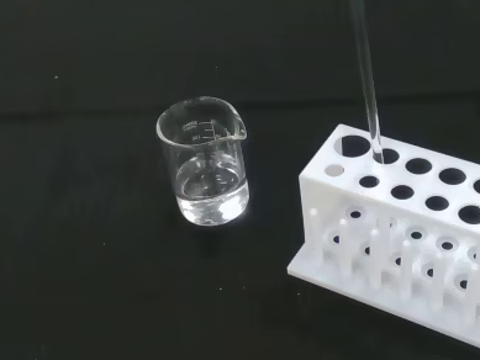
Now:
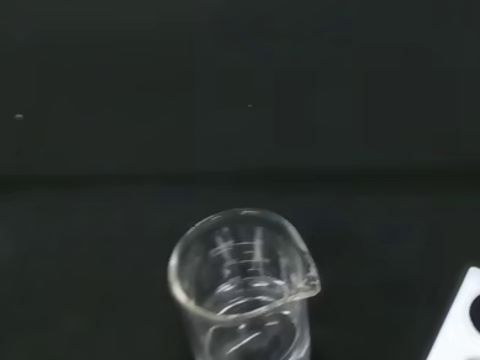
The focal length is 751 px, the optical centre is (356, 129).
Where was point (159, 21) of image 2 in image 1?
[154, 17]
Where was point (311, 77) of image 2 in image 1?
[260, 48]
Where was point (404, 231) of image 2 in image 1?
[316, 134]
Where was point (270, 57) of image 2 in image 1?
[232, 37]
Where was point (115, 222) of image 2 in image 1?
[123, 135]
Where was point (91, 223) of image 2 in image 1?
[107, 136]
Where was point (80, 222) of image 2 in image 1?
[100, 135]
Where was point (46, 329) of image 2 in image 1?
[79, 191]
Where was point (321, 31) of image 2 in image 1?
[270, 20]
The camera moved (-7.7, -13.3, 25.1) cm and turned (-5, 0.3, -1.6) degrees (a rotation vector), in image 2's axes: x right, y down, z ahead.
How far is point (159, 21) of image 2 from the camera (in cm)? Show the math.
Match in image 1: (154, 17)
Lens distortion: small
With the camera's turn undone = (154, 17) rotated by (5, -0.3, 1.6) degrees = (150, -57)
Shift in y = -57 - 21 = -78 px
Pixels from centre = -57 - 129 = -186 px
Depth = (focal length * move down - pixels from centre * move ahead) / shift = (751 * (-13.3) - (-186) * 25.1) / (-78) = (-9988.3 - (-4668.6)) / (-78) = -5319.7 / (-78) = 68.2 cm
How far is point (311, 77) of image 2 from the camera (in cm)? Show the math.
Match in image 1: (260, 48)
Lens distortion: small
With the camera's turn undone = (260, 48) rotated by (5, -0.3, 1.6) degrees = (258, -22)
Shift in y = -22 - 77 = -99 px
Pixels from centre = -22 - 129 = -151 px
Depth = (focal length * move down - pixels from centre * move ahead) / shift = (751 * (-13.3) - (-151) * 25.1) / (-99) = (-9988.3 - (-3790.1)) / (-99) = -6198.2 / (-99) = 62.6 cm
